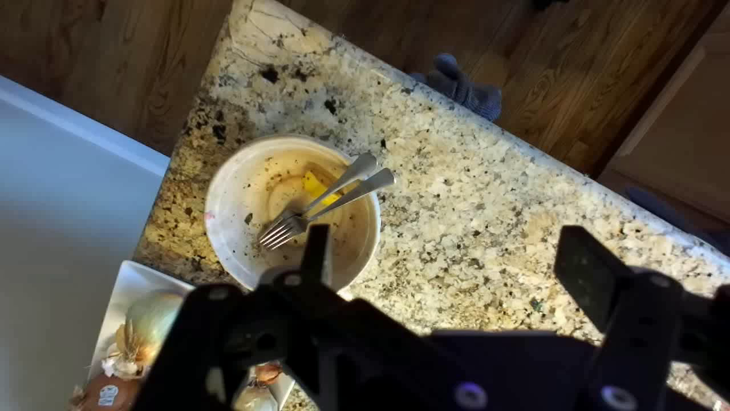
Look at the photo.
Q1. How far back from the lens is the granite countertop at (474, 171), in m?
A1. 0.52 metres.

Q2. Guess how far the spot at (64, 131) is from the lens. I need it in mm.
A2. 1378 millimetres.

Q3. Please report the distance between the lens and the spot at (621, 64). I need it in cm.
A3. 145 centimetres.

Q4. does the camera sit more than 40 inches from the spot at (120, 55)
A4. Yes.

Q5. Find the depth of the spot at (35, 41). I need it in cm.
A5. 155 centimetres.

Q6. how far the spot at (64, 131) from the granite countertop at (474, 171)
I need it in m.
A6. 1.43 metres.

